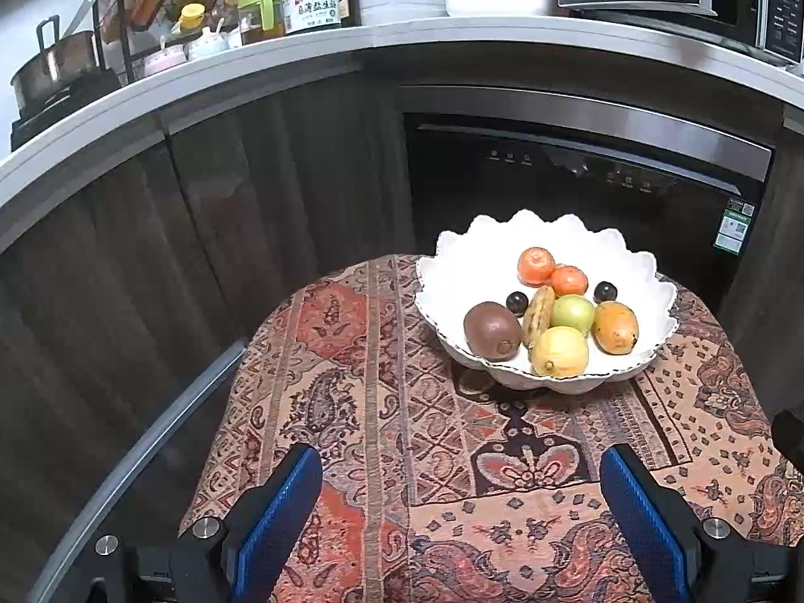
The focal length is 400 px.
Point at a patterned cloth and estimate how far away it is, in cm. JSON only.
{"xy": [459, 587], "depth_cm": 25.1}
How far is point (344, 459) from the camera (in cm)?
33.4
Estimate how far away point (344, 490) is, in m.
0.31
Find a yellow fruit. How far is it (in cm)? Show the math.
Pixel: (559, 352)
Edge pixels: (530, 351), (588, 351)
Size in the image = 588 - 530 = 58 px
Real size ≈ 5.4 cm
Distance from the camera = focal length · real size / size in the image = 400 · 5.4 / 58 = 37.2 cm
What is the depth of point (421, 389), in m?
0.39
